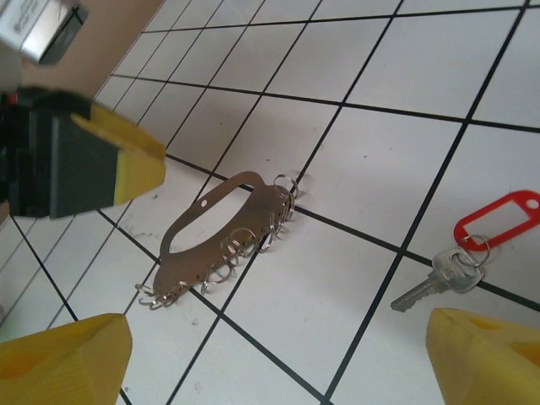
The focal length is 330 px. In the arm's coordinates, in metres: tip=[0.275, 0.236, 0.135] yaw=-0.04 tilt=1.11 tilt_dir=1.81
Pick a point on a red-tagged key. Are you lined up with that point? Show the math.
Red-tagged key: at (527, 200)
Where the gripper would land if it went straight down: (385, 373)
Offset right in the picture ≈ 0.095 m
Offset up in the picture ≈ 0.080 m
Picture right, in the arm's axes = (cos(yaw), sin(yaw)) = (cos(-0.04), sin(-0.04)) = (0.999, -0.040)
Picture up, in the arm's axes = (-sin(yaw), cos(yaw)) = (0.040, 0.999)
Move = offset right · picture right + offset up · picture up = 0.095 · (0.999, -0.040) + 0.080 · (0.040, 0.999) = (0.098, 0.076) m
Target = tip + move = (0.275, 0.236) + (0.098, 0.076) = (0.373, 0.312) m
Length of the move = √(0.098² + 0.076²) = 0.124 m
Lined up (within 0.02 m)? 0.124 ≥ 0.02, so no
